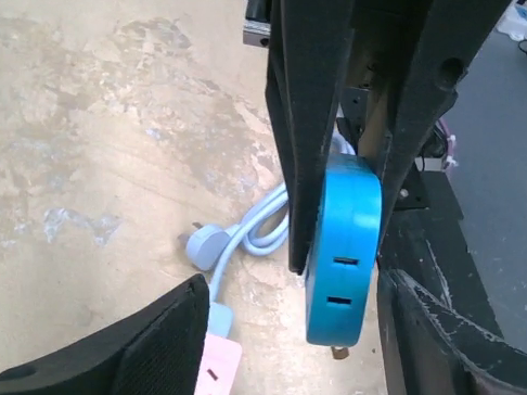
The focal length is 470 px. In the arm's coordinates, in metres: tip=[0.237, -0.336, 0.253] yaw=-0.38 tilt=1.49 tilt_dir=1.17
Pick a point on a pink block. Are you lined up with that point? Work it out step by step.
Pink block: at (220, 362)
Where the gripper would land if lowered straight down: (300, 278)
Gap right in the picture ≈ -0.006 m
Gap up in the picture ≈ 0.018 m (as if seen from straight overhead; perspective puts the point's pixel below the landing spot)
Picture right, in the arm's axes = (cos(yaw), sin(yaw)) = (cos(-0.38), sin(-0.38)) = (0.929, -0.371)
Picture up, in the arm's axes = (-sin(yaw), cos(yaw)) = (0.371, 0.929)
Move = gap right · picture right + gap up · picture up = -0.006 · (0.929, -0.371) + 0.018 · (0.371, 0.929) = (0.001, 0.019) m
Target = tip + move = (0.237, -0.336) + (0.001, 0.019) = (0.238, -0.317) m
Distance to move = √(0.001² + 0.019²) = 0.019 m
Lined up (within 0.02 m)? 0.019 < 0.02, so yes
